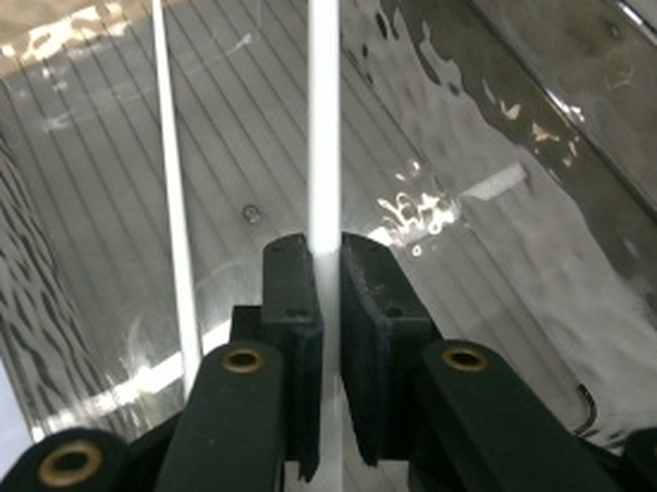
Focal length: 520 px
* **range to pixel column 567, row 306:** 18 centimeters
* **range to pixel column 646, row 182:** 18 centimeters
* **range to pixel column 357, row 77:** 23 centimeters
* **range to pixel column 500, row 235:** 20 centimeters
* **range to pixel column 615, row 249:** 15 centimeters
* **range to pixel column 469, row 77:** 17 centimeters
